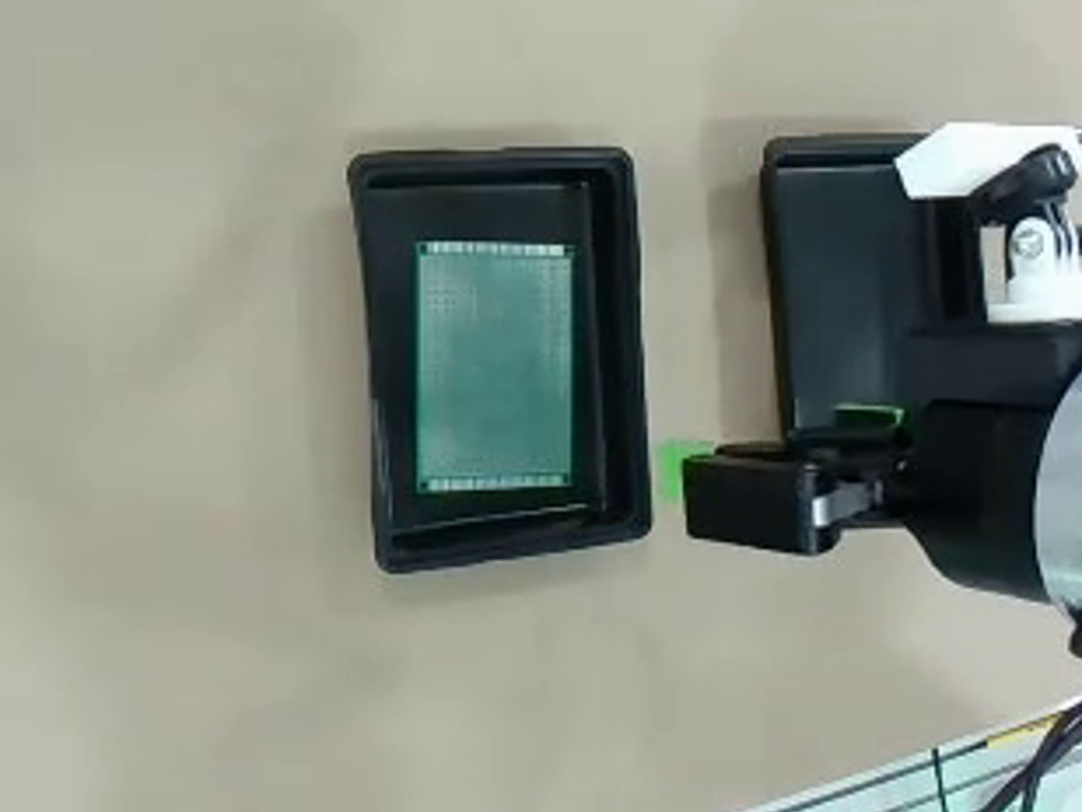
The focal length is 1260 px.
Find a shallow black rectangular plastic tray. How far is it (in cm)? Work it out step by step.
Location: (551, 194)
Edge pixels: (489, 151), (517, 553)
Size in pixels = √((517 - 489)² + (553 - 151)²) = 403 px
Physical size ≈ 18.9 cm
Depth = focal length · physical size / size in pixels = 1260 · 18.9 / 403 = 59.1 cm
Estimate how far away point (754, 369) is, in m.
0.661
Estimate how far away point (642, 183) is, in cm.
62.5
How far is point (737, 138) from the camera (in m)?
0.640
